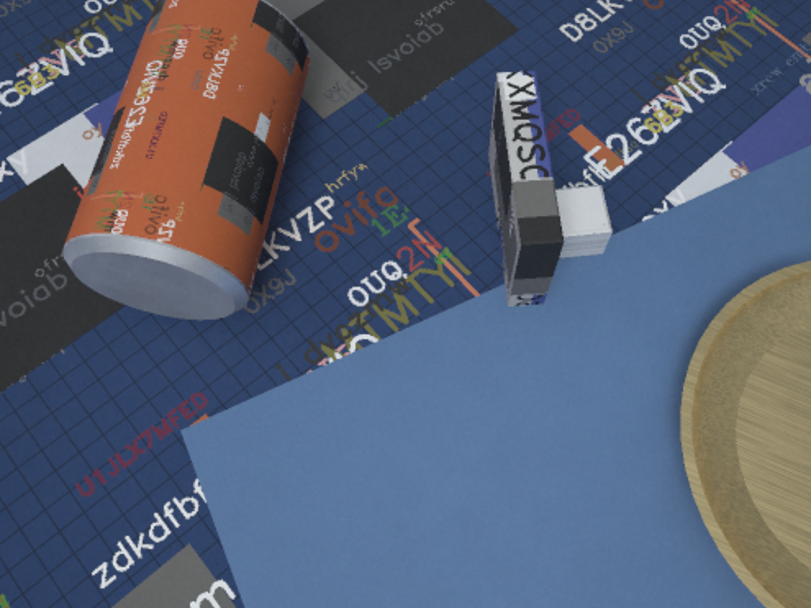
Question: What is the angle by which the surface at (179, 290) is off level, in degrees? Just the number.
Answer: 90

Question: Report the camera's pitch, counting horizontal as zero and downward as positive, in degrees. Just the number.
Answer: 67

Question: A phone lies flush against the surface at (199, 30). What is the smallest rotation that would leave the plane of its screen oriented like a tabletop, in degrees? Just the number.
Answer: 2

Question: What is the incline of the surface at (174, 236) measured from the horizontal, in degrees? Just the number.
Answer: 27

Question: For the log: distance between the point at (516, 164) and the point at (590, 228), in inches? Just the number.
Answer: 2

